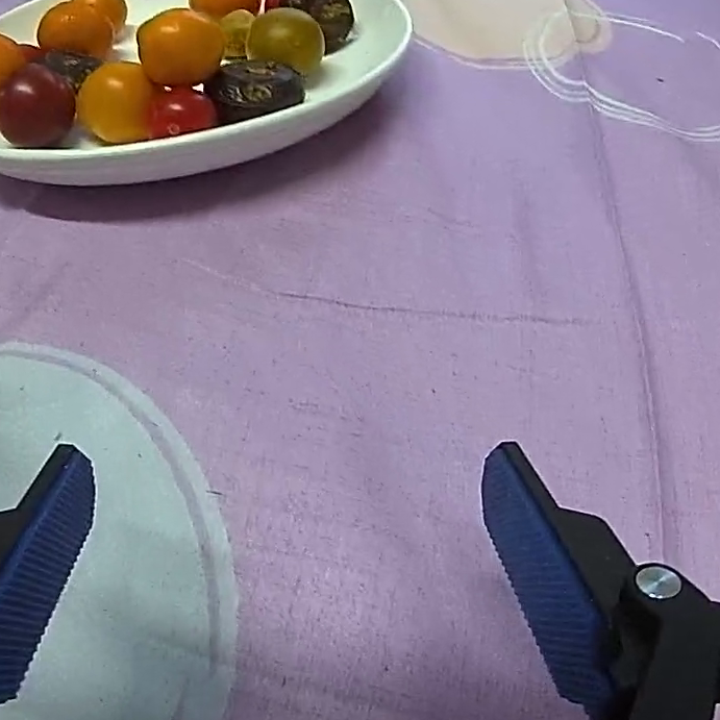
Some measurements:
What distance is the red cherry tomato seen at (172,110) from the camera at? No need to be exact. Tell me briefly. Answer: 240 millimeters from the camera.
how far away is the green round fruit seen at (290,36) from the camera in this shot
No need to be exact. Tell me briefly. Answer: Looks like 280 millimeters.
